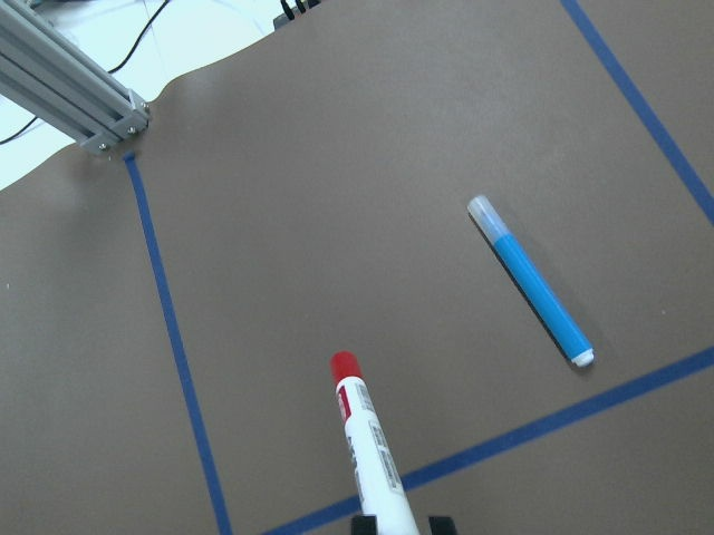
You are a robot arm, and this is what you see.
> the point at (392, 54) vs the point at (370, 339), which is further away
Use a full sentence.
Of the point at (392, 54) and the point at (370, 339), the one with the larger depth is the point at (392, 54).
> does the point at (260, 81) exceed 300 mm in distance from the camera
(yes/no)
yes
> distance from camera to the point at (12, 54) in millimetres? Use a full sentence.
The camera depth at the point at (12, 54) is 383 mm.
